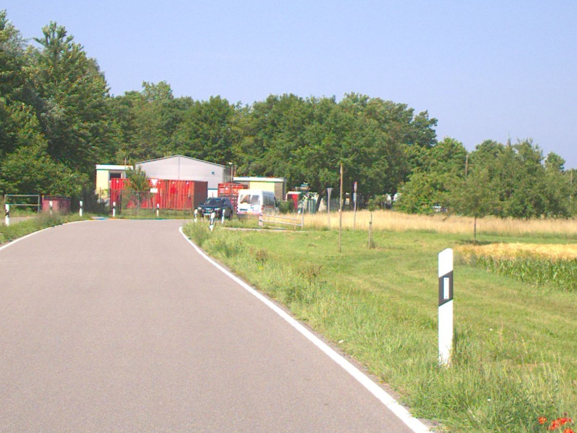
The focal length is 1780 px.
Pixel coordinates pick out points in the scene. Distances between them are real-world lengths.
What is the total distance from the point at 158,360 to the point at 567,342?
13.5 metres

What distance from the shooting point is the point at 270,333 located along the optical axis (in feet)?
67.7

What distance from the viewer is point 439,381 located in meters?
14.2

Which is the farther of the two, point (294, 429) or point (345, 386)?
point (345, 386)

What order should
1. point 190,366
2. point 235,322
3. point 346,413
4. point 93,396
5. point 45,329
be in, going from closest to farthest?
1. point 346,413
2. point 93,396
3. point 190,366
4. point 45,329
5. point 235,322

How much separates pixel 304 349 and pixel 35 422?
671 cm

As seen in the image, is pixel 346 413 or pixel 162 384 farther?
pixel 162 384

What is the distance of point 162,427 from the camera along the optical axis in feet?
39.8

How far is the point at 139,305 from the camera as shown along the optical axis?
82.9 feet

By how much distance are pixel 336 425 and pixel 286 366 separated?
439cm

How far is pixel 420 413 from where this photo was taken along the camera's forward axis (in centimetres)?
1307

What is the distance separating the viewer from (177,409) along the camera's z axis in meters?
13.1

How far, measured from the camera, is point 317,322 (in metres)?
22.5

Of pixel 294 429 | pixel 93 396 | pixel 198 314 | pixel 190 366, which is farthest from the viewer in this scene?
pixel 198 314

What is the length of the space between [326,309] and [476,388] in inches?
386

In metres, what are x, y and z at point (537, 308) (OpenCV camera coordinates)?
(5.35, 1.96, 38.28)

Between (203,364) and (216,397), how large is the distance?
277 centimetres

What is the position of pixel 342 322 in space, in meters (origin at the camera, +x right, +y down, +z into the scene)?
(0.64, 1.26, 21.19)

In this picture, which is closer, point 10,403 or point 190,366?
point 10,403

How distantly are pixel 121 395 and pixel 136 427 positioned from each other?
1.98 metres

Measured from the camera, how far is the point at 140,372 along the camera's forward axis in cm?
1604

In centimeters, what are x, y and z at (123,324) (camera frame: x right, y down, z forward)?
(-204, 132, 2184)

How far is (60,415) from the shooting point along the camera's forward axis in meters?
12.7
